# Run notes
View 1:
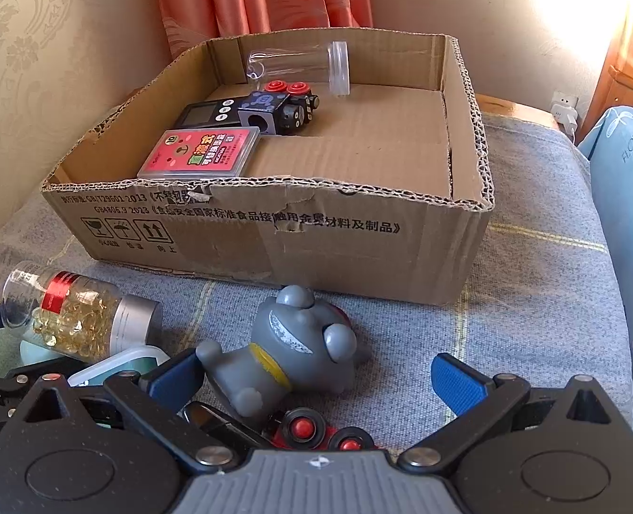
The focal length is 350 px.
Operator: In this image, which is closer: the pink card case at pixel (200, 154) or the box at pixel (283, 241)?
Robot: box
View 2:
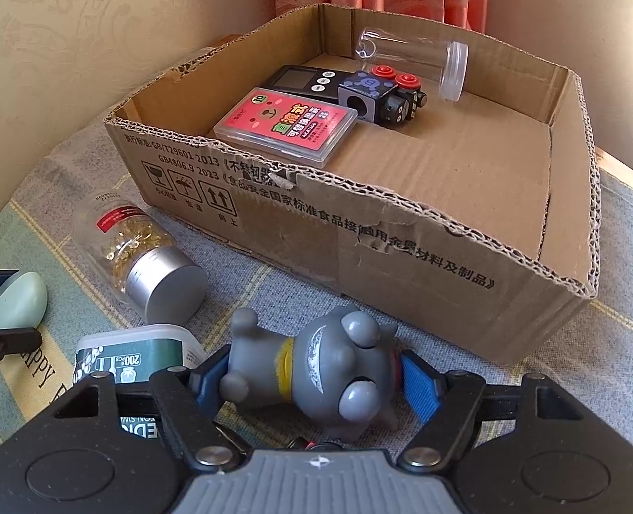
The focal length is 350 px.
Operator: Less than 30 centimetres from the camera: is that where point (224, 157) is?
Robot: Yes.
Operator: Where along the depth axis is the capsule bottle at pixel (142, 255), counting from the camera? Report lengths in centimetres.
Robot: 15.3
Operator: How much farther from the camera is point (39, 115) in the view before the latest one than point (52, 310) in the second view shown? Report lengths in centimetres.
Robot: 11.4
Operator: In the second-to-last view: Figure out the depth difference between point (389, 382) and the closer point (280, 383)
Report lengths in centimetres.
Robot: 3.4
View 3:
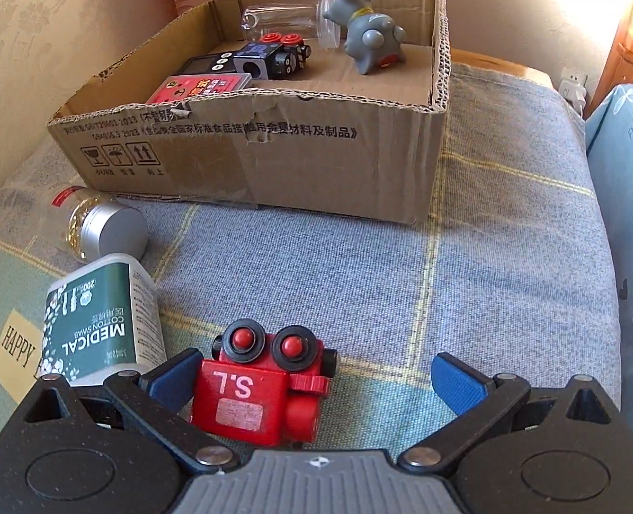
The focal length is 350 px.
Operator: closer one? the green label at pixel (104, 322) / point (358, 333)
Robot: green label at pixel (104, 322)
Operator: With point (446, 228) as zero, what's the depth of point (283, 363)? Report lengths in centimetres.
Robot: -7.3
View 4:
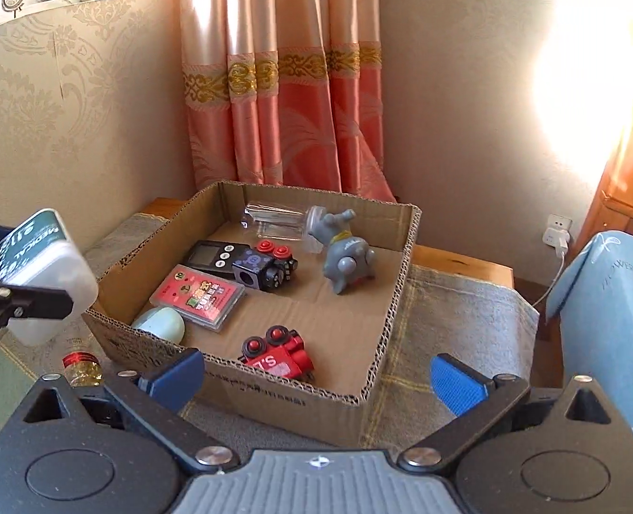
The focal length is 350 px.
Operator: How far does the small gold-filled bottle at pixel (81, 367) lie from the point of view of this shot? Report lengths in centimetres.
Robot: 24.3
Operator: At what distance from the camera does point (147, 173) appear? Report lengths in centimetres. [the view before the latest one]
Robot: 20.2
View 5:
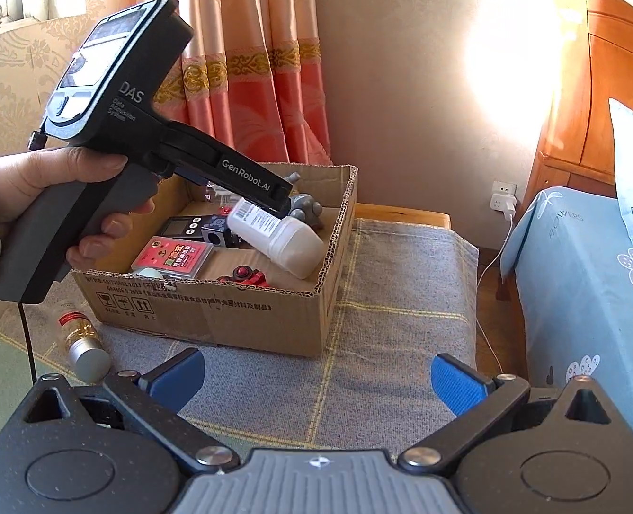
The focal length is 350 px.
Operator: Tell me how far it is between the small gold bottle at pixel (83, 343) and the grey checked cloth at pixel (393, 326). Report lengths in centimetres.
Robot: 29.1
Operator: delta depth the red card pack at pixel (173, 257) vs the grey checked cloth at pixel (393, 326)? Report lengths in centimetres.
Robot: 4.9
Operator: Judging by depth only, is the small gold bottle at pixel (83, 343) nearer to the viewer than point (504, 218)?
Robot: Yes.
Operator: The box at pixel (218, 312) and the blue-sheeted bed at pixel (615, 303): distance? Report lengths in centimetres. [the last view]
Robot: 65.3
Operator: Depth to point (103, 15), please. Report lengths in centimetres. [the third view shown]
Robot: 34.4
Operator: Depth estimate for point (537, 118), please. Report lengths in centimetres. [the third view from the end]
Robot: 24.8
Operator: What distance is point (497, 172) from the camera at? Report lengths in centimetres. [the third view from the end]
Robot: 21.3
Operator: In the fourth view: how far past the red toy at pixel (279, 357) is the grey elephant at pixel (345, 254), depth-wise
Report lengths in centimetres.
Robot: 7.6
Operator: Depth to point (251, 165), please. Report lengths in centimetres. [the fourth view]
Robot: 57.0
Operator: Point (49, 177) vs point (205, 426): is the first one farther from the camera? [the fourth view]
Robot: Yes.
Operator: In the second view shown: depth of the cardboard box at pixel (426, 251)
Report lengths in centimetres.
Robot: 11.8
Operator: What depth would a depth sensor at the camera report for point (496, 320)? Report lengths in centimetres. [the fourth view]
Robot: 33.3
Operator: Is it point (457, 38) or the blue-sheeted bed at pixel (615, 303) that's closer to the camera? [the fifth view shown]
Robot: blue-sheeted bed at pixel (615, 303)
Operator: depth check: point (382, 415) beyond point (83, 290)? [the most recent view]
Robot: No.
